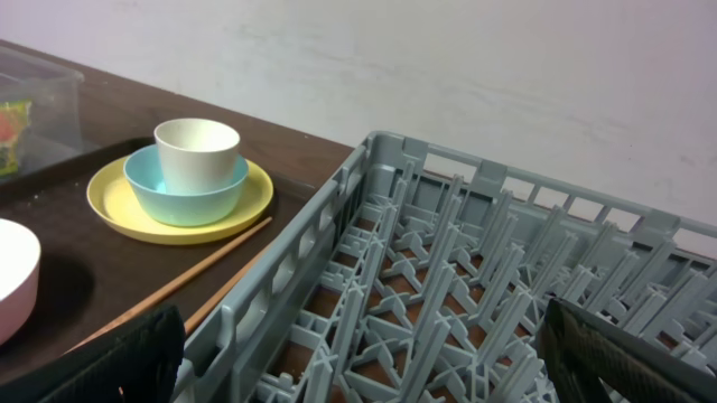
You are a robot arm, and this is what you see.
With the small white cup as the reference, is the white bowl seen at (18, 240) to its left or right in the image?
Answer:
Left
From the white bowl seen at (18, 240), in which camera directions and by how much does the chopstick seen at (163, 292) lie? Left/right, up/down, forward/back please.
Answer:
Right: 0.092 meters / down: 0.045 meters / forward: 0.027 meters
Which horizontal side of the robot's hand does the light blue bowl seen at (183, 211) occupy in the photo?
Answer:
Left
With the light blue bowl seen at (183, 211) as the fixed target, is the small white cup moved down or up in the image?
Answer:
Down
